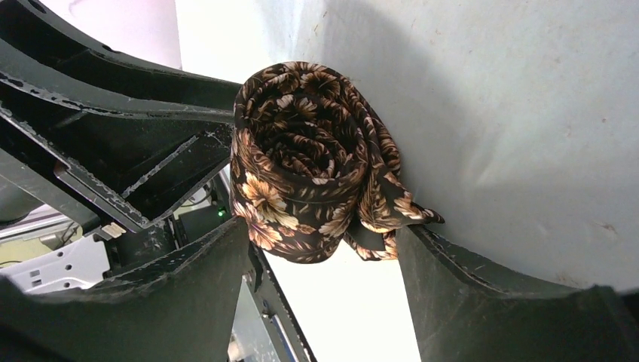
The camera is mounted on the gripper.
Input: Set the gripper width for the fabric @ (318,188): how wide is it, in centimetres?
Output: 7.2
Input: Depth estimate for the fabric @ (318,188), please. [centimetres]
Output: 12.2
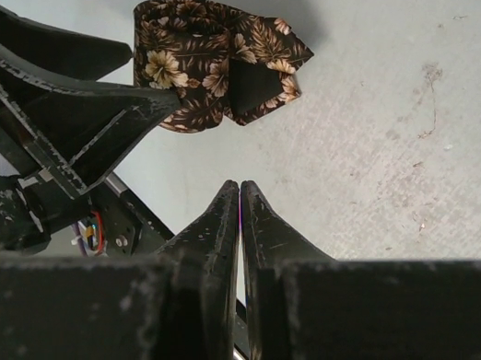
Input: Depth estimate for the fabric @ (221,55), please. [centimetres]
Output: 25.4
